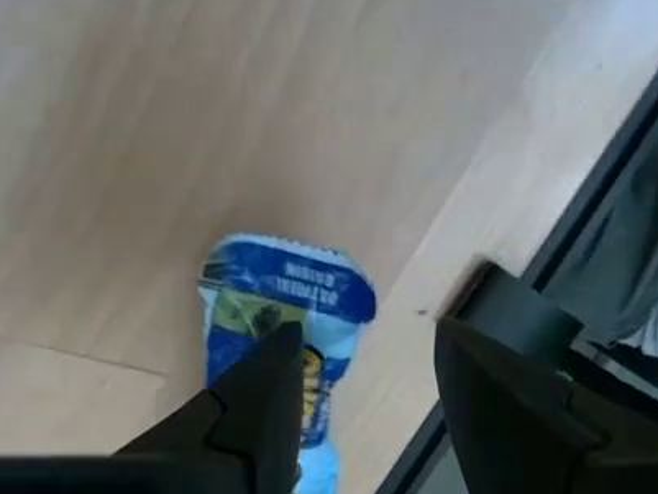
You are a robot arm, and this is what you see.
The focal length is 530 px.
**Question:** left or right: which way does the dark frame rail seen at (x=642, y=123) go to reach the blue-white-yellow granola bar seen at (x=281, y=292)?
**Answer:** Left.

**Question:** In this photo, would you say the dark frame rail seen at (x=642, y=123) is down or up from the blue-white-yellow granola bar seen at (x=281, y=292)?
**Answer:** Up.

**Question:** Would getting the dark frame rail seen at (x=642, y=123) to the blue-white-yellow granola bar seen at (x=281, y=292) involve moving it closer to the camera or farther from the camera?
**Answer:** Closer.

